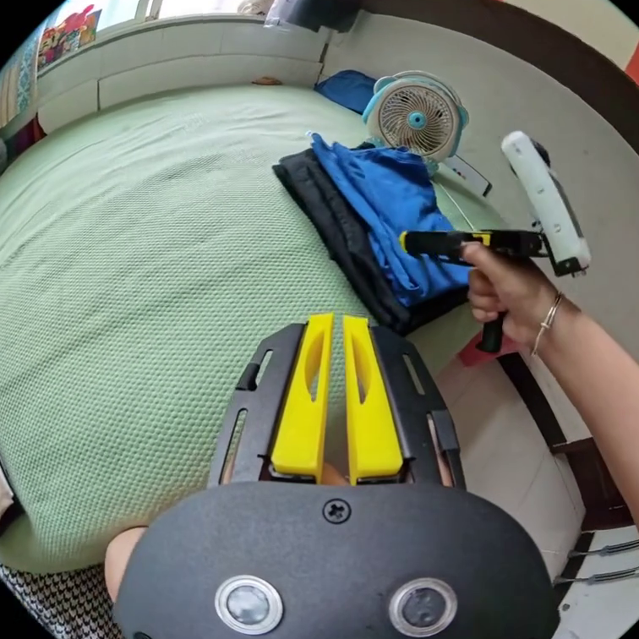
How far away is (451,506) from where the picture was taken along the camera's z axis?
1.60 inches

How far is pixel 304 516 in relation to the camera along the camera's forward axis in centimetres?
4.3

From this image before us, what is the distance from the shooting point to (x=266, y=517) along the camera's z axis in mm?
43

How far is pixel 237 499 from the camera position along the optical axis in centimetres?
4.6

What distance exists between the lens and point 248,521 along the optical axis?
0.042m

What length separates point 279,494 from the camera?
4.8 cm

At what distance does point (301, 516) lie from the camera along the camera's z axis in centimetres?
4.3

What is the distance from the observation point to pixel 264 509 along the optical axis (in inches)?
1.75

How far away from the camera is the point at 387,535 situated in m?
0.038
